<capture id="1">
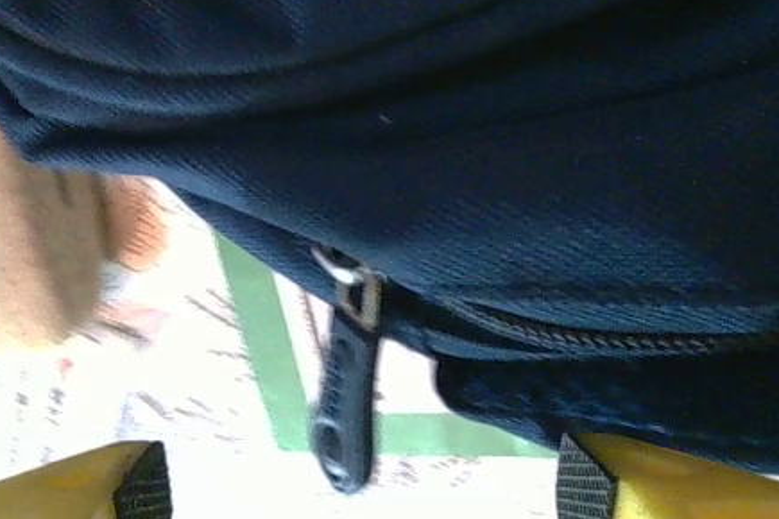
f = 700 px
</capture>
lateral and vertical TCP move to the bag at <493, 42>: Right: 1.4 cm / up: 5.5 cm
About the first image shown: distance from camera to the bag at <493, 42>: 7.6 cm
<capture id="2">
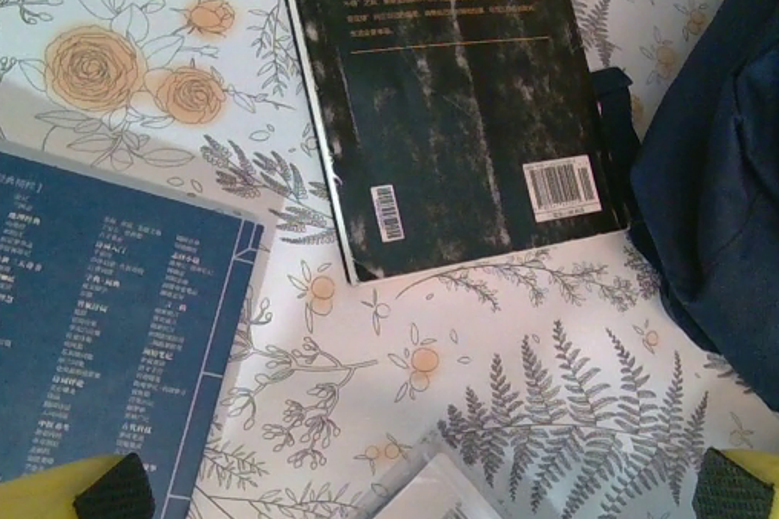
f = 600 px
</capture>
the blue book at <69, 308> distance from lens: 23.1 cm
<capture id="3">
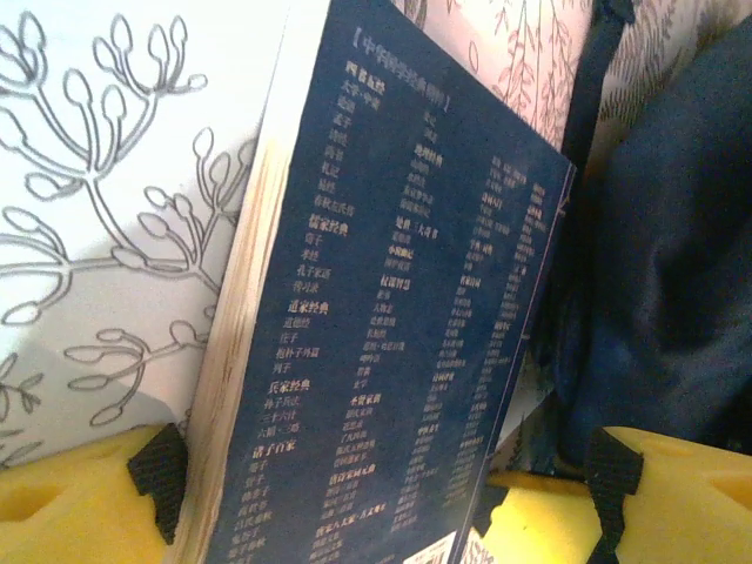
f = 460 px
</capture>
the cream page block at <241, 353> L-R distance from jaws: Left: 2.8 cm
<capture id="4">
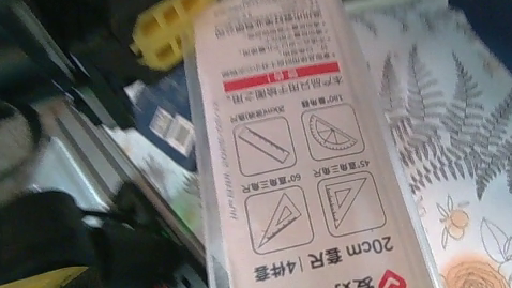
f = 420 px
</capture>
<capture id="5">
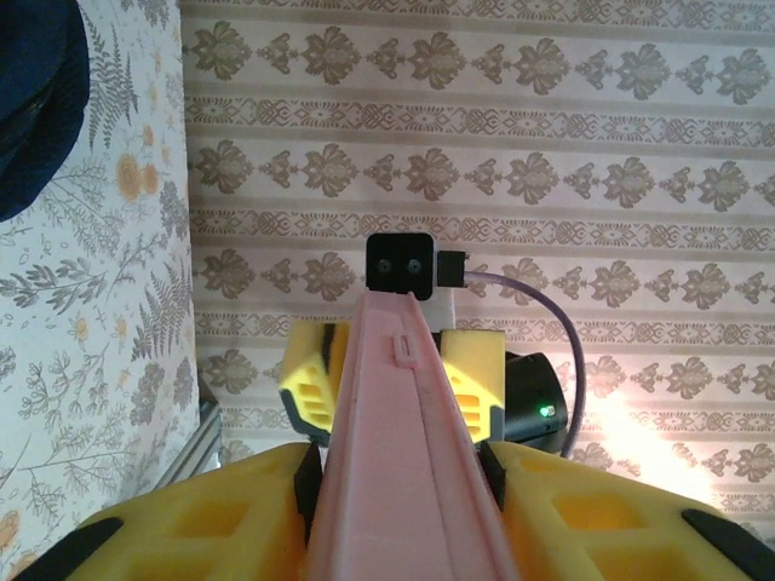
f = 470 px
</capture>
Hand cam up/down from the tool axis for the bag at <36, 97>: Up
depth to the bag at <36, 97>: 20.0 cm
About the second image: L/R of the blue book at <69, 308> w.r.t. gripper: Left
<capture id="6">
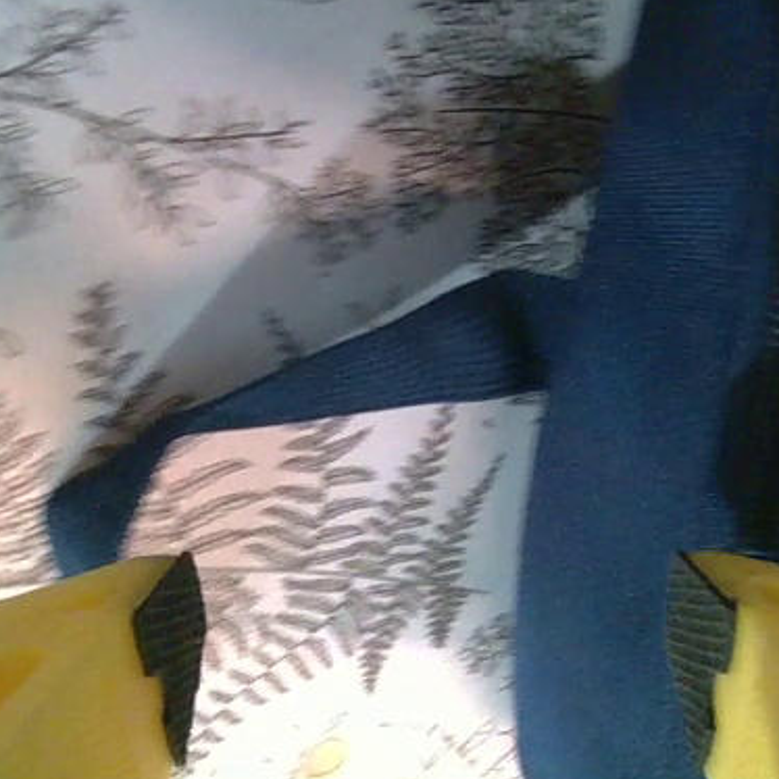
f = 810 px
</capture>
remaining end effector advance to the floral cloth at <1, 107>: 4.0 cm
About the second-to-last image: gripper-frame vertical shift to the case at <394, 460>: Up: 1.2 cm
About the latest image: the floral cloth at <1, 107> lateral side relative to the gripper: Left
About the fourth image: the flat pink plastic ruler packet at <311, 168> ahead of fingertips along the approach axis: 7.7 cm
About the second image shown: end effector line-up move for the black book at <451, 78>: Right: 1.6 cm / up: 2.7 cm
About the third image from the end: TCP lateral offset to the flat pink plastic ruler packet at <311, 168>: Right: 0.3 cm
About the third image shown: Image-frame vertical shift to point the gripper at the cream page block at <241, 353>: Up
